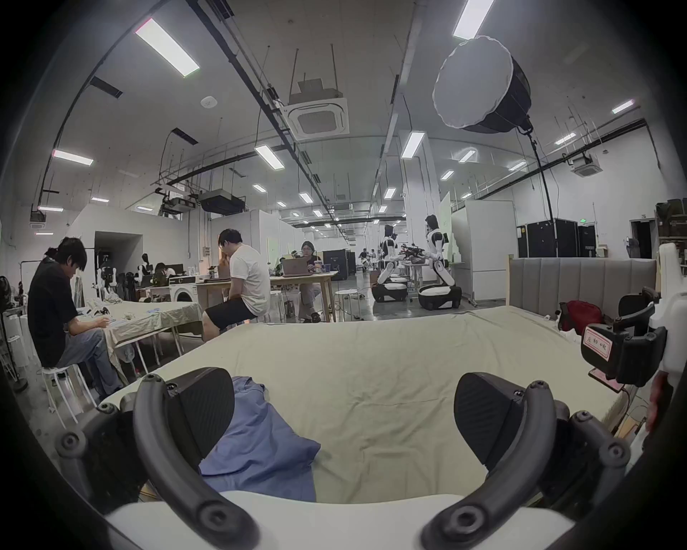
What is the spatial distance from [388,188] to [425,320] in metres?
6.761

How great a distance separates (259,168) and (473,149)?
810.1 cm

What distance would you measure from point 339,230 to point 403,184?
3.239 metres

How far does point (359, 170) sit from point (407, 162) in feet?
7.990

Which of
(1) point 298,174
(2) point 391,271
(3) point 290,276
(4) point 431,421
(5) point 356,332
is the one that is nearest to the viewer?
(4) point 431,421

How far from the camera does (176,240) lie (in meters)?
5.766

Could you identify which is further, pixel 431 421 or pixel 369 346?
pixel 369 346

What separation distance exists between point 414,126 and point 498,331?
6.658m

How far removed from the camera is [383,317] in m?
3.049

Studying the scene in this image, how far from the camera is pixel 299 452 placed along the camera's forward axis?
28.1cm

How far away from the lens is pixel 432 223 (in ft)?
10.151

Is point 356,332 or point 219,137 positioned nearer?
point 356,332

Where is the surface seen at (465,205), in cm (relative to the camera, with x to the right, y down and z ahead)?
(201.9, -116.4, 289.0)

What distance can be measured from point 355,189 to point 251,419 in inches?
355.16

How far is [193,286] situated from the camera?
2.152 m

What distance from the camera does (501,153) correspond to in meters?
5.470

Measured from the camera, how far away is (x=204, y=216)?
644.5 centimetres

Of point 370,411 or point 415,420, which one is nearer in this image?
point 415,420

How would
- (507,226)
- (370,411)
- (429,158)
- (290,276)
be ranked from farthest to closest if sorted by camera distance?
(429,158), (507,226), (290,276), (370,411)

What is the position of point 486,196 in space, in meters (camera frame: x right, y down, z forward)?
(6.071, -3.403, 6.935)

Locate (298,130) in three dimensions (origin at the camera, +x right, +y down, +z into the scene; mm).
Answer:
(-791, -2527, 2910)

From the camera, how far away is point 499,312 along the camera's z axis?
1.072 meters

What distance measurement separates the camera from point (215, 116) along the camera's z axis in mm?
3614
